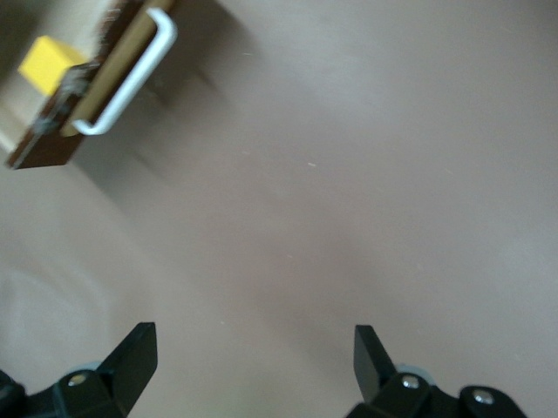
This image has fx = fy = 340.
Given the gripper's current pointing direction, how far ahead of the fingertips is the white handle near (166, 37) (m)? 0.235
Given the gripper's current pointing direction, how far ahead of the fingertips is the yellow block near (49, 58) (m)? 0.236
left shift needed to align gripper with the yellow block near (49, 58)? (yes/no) Yes.
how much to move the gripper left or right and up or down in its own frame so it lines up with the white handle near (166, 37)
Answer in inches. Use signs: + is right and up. (-4.5, 8.9)
